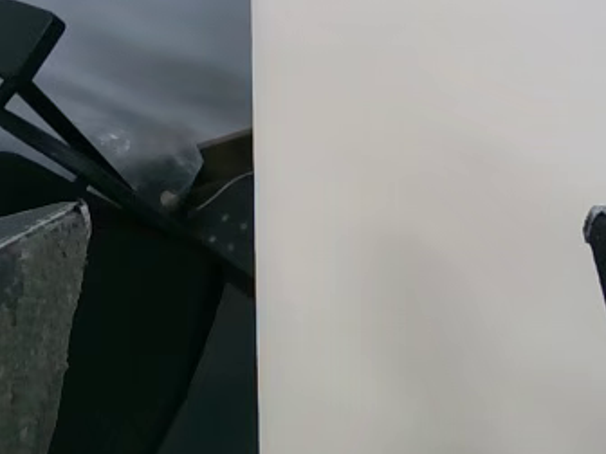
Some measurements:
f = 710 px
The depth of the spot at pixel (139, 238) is 80.4 centimetres.
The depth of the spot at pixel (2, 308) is 6.9 centimetres.
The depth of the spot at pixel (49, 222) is 8.6 centimetres.
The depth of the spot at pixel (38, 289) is 7.8 centimetres.
